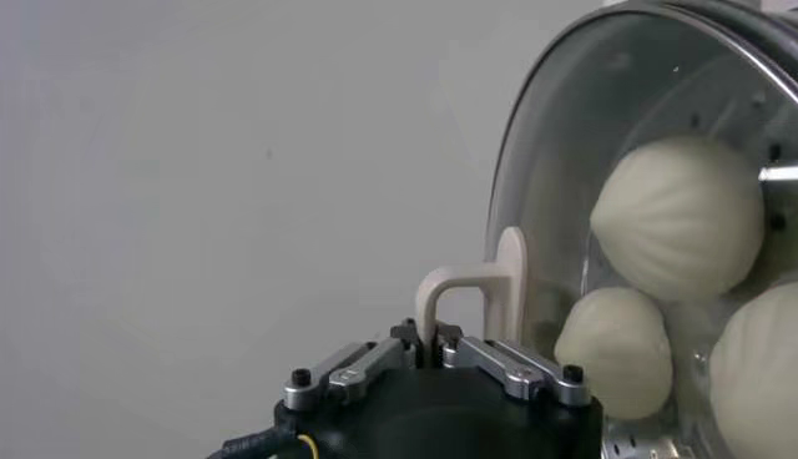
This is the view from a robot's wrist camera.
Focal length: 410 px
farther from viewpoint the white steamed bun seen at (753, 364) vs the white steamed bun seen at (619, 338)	The white steamed bun seen at (619, 338).
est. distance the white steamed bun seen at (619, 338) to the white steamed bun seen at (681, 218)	85mm.
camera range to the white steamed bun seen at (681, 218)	171mm.
